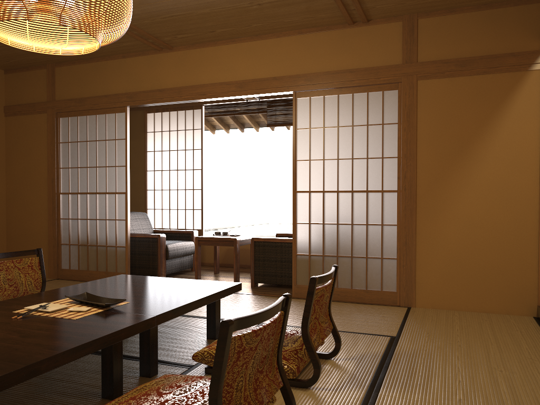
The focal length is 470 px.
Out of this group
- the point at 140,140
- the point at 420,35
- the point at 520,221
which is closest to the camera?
the point at 520,221

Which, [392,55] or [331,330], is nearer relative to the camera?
[331,330]

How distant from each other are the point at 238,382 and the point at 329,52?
3.43 m

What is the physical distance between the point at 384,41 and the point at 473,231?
5.89 feet

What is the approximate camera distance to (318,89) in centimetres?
429

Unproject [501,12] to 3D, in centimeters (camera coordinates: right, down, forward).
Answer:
(185, -159, 373)

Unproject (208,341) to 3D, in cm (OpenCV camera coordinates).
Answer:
(-40, 84, 303)

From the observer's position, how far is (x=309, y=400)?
2131mm

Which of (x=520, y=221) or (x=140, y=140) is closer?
(x=520, y=221)

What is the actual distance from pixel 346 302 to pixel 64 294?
239cm

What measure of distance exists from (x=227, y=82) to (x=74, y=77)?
1953 millimetres

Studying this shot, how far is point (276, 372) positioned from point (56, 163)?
4.56 m

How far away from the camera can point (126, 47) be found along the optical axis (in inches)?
190

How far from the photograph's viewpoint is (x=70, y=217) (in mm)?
8316

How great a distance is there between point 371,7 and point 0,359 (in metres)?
3.57

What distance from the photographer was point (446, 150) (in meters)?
3.90

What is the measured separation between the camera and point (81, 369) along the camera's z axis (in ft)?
8.24

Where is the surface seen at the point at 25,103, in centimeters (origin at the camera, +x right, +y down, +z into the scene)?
(-292, -129, 559)

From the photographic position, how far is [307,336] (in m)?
2.25

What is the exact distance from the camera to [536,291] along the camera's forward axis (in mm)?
3681

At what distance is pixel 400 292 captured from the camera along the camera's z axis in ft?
13.3

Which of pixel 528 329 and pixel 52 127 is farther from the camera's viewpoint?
pixel 52 127

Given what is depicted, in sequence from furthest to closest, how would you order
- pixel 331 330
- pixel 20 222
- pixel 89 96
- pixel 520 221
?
pixel 20 222, pixel 89 96, pixel 520 221, pixel 331 330
